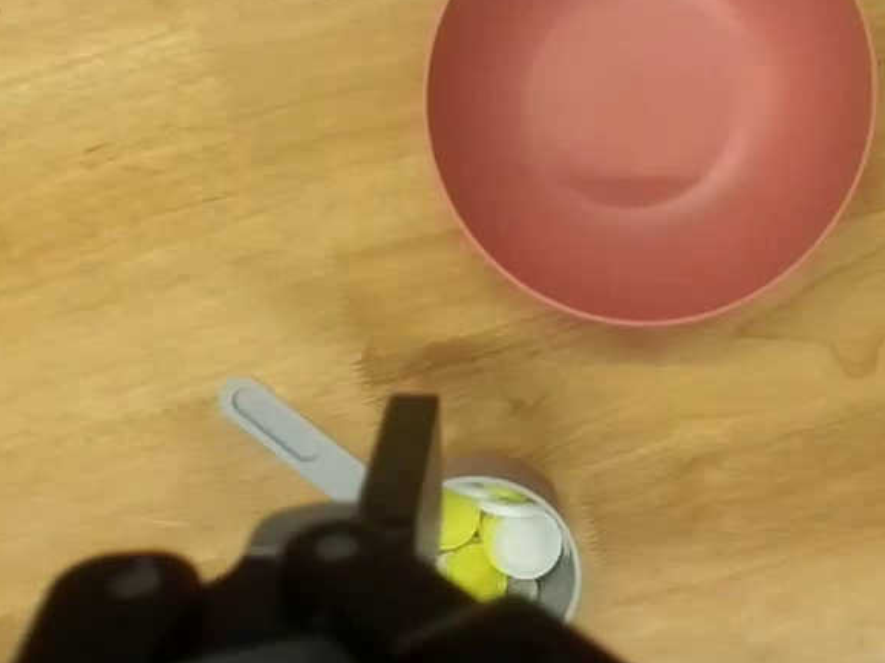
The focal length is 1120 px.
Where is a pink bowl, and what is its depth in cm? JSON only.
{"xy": [653, 55], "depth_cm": 47.1}
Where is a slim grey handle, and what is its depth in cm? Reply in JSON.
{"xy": [257, 411], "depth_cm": 44.4}
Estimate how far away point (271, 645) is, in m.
0.111
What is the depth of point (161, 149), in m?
0.476
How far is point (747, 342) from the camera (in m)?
0.501
